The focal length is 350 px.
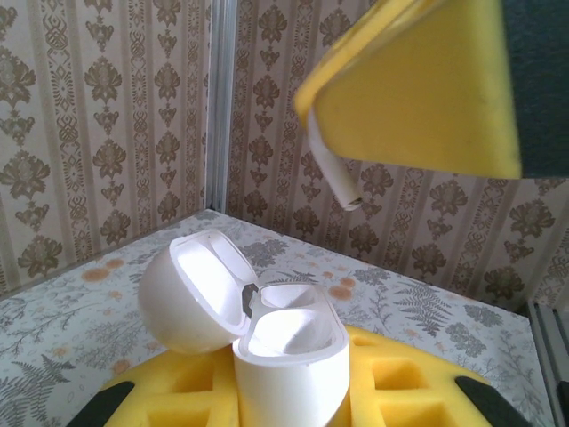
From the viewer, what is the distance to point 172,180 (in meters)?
0.78

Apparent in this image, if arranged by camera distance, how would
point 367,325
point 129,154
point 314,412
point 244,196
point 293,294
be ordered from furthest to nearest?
1. point 244,196
2. point 129,154
3. point 367,325
4. point 293,294
5. point 314,412

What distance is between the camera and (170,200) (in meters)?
0.79

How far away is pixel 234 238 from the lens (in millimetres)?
739

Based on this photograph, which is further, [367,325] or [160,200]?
[160,200]

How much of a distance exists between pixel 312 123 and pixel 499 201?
645 mm

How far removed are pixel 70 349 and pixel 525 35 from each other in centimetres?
51.7

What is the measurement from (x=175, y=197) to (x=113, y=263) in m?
0.24

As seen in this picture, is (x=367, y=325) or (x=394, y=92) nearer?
(x=394, y=92)

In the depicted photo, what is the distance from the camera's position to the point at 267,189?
84.9 cm

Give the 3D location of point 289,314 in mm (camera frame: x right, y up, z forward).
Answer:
(0, -20, 69)

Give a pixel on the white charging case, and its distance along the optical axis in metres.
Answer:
[289, 365], 0.053 metres

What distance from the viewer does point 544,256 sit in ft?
2.01

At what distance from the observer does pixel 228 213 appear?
93.3cm

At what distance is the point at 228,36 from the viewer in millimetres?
758

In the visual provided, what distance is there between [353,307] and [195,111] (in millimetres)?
543

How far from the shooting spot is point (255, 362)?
0.06 meters

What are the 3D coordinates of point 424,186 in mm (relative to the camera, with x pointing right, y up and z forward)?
(267, 54, 674)
